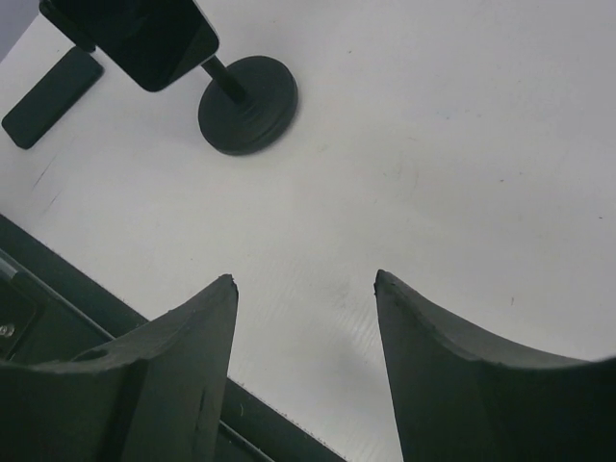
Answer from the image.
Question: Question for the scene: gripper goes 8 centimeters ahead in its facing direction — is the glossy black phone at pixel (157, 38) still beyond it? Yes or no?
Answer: yes

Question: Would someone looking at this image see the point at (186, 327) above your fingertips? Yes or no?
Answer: no

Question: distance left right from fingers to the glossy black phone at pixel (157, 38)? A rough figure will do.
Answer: 11 centimeters left

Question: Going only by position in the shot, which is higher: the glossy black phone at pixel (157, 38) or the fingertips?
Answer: the glossy black phone at pixel (157, 38)

